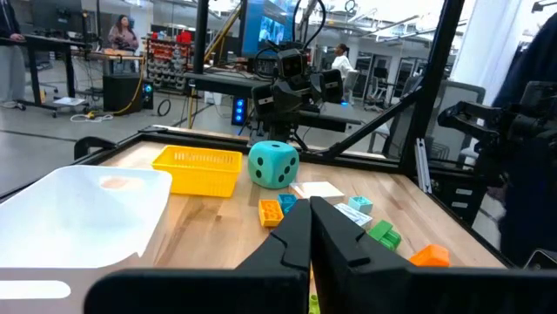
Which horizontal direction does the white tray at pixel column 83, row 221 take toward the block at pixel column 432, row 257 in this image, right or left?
right
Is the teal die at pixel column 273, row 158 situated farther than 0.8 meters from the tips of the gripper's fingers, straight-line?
No
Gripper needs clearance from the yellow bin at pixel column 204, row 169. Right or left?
right
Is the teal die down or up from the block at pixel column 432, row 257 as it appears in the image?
up
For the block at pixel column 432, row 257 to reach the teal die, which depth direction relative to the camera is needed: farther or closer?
farther
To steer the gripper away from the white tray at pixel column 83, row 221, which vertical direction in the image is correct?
up
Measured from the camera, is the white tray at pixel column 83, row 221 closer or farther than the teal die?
closer
